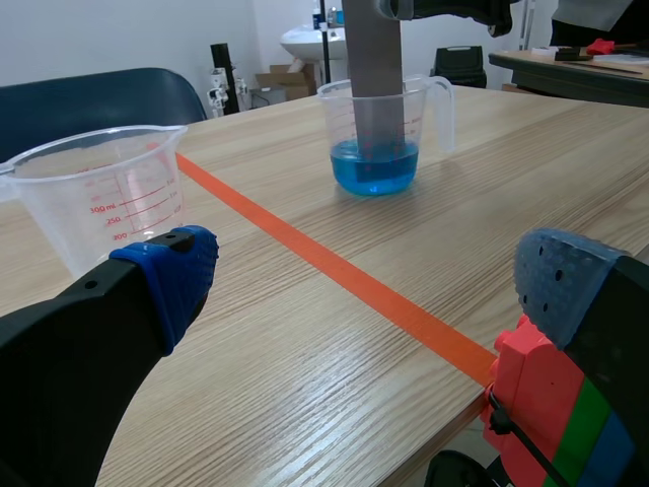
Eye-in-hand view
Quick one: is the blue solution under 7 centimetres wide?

yes

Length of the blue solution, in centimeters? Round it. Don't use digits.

seven centimetres

